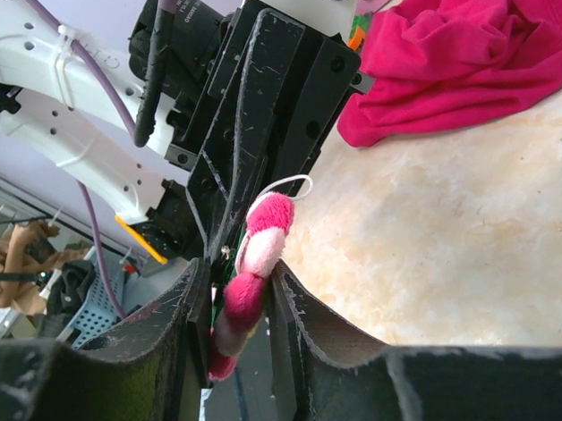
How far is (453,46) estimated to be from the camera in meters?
0.330

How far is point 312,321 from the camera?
0.086 m

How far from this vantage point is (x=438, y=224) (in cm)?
32.6

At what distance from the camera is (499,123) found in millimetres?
335

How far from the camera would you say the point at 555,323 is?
229 millimetres

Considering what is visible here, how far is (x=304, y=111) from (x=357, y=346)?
0.434 feet

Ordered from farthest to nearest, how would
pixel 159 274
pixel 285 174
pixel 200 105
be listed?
pixel 159 274, pixel 200 105, pixel 285 174

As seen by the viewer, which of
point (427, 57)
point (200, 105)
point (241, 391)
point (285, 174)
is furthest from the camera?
point (241, 391)

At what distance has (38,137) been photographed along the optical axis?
385 millimetres

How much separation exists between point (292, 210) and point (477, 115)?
28.6 centimetres

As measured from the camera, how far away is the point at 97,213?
2.638 feet

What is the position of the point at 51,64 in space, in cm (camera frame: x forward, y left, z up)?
(29.7, 18.5, 11.8)

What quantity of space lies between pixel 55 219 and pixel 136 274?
0.213m

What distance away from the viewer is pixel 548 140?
0.964 feet

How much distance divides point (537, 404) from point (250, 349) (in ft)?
1.350

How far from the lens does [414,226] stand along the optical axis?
0.345m

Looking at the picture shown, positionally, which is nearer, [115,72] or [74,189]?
[115,72]

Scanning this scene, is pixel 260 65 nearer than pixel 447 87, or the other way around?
pixel 260 65

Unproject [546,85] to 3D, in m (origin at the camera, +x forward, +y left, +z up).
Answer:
(0.310, -0.202, 0.096)

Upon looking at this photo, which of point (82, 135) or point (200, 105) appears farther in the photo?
point (82, 135)

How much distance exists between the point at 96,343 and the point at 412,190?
0.343 m

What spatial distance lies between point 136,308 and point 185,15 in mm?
616

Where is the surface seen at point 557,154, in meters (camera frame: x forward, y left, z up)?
(0.283, -0.192, 0.039)
